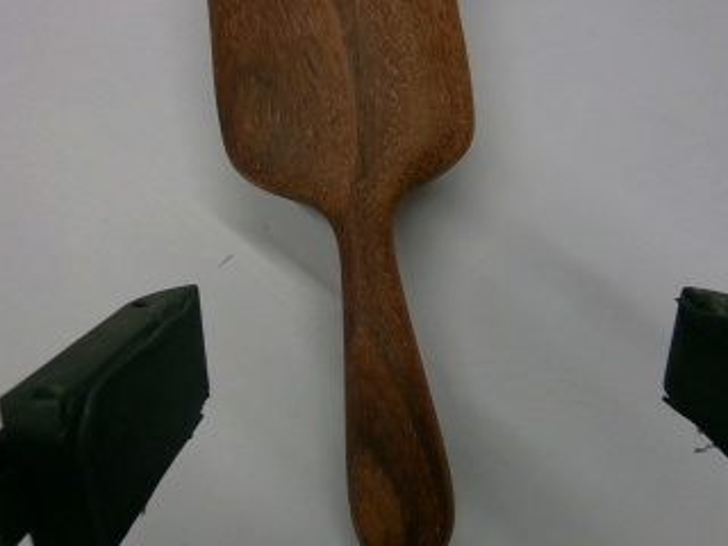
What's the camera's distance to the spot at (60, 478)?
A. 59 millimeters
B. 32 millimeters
A.
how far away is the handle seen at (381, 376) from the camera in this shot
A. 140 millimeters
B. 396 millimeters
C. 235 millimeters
A.
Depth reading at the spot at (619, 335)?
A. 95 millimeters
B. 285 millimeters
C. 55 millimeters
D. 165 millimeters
D.
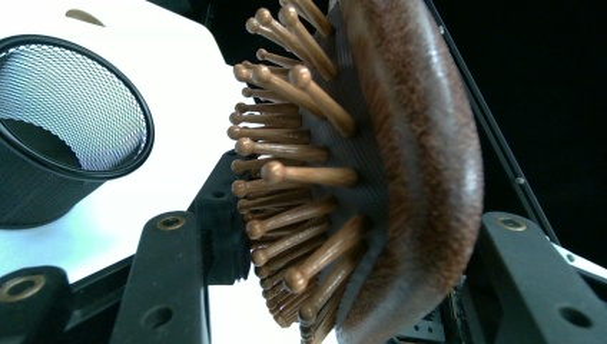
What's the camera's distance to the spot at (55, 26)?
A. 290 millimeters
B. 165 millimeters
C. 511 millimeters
A.
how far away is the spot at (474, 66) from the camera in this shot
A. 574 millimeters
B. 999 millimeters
B.
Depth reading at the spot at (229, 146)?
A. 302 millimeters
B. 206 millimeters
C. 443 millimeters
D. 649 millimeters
C.
